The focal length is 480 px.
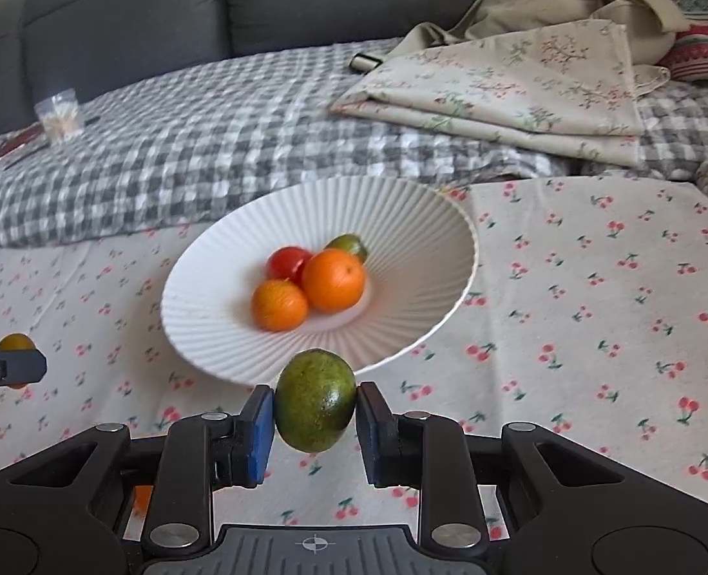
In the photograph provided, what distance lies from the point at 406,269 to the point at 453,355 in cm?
7.2

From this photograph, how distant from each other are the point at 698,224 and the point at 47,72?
1.292 meters

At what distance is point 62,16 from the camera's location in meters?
0.881

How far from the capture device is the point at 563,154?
39.3cm

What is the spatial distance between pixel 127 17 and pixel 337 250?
3.004ft

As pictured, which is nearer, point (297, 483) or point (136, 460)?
point (136, 460)

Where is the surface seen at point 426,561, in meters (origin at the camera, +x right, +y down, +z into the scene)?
(0.010, 0.034, 0.053)

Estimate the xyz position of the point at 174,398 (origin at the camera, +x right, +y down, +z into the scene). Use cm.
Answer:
(-11.8, 7.4, 29.8)

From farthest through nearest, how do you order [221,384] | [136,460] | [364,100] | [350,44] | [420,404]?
[350,44] > [364,100] > [221,384] > [420,404] > [136,460]

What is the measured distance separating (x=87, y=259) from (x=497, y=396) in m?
0.432

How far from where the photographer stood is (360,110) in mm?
453

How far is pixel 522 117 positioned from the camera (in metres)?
0.409

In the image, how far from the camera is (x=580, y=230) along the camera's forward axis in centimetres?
34.0

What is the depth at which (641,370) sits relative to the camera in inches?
9.49

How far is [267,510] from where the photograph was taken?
22.8 cm

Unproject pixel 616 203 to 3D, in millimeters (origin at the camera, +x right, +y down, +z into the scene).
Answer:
(211, -65, 340)

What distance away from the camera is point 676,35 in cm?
41.8

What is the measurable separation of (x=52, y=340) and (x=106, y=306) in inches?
2.43

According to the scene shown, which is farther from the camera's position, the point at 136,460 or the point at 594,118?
the point at 594,118

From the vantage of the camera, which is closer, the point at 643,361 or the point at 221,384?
the point at 643,361

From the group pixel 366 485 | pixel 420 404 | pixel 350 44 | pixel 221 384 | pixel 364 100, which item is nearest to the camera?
pixel 366 485

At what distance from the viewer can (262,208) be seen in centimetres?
39.4

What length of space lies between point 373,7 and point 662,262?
0.691 m
